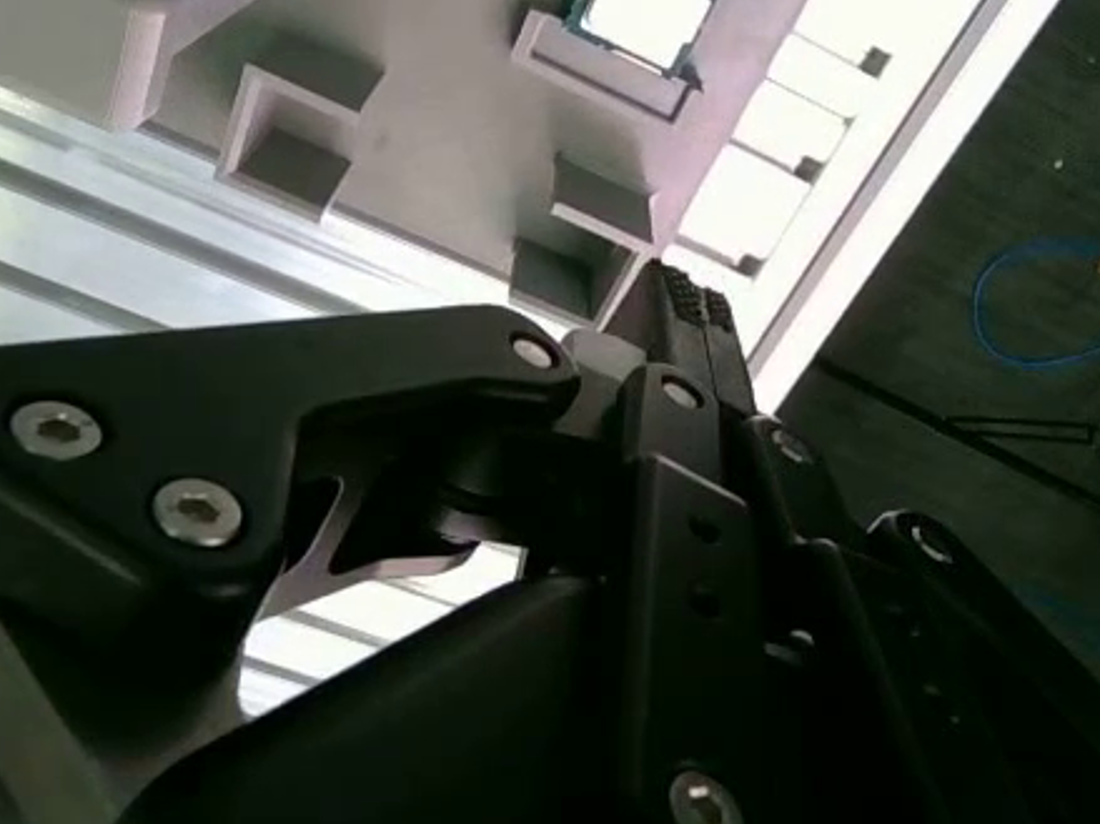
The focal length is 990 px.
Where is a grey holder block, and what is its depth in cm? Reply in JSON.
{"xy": [304, 93], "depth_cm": 27.5}
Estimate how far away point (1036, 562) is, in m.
1.552
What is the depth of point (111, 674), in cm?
7.1
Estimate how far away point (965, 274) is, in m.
1.291
